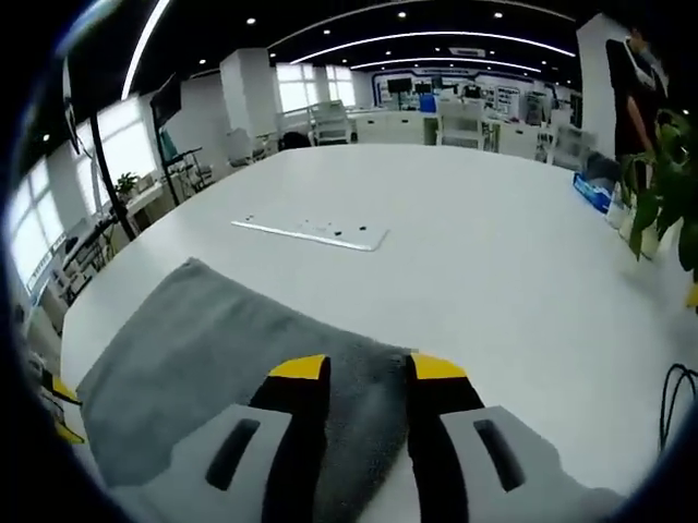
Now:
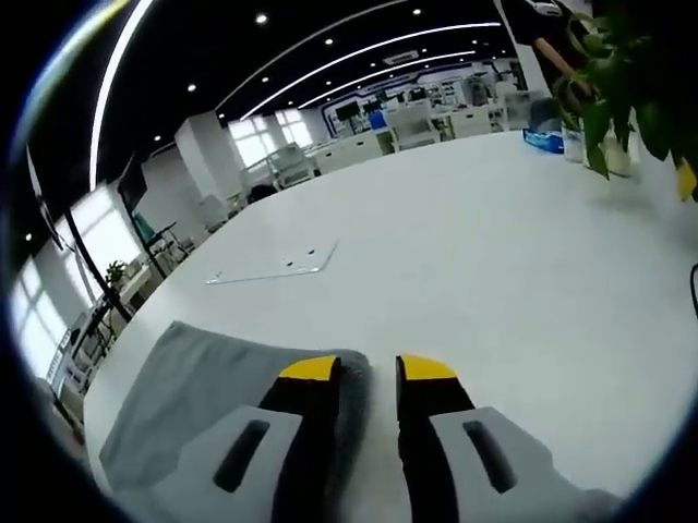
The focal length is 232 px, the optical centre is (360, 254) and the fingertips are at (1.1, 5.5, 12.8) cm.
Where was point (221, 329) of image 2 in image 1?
[252, 284]
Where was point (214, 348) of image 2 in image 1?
[243, 304]
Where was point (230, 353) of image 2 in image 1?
[267, 317]
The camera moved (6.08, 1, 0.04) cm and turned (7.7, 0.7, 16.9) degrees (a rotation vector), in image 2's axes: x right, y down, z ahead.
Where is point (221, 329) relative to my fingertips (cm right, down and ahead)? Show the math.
In image 1: (252, 284)
Lens distortion: too large to triangulate
Depth ≈ 24.0 cm
Right of the camera ≈ -17.2 cm
Down from the camera ≈ 9.3 cm
From the fingertips = (right, down, depth) − fingertips = (-17.2, 9.3, 24.0) − (1.1, 5.5, 12.8) = (-18.3, 3.8, 11.2) cm
Would the fingertips close on that exact spot? no
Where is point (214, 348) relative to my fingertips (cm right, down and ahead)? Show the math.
In image 1: (243, 304)
Lens distortion: too large to triangulate
Depth ≈ 20.8 cm
Right of the camera ≈ -16.5 cm
Down from the camera ≈ 10.6 cm
From the fingertips = (right, down, depth) − fingertips = (-16.5, 10.6, 20.8) − (1.1, 5.5, 12.8) = (-17.6, 5.1, 8.0) cm
Would the fingertips close on that exact spot? no
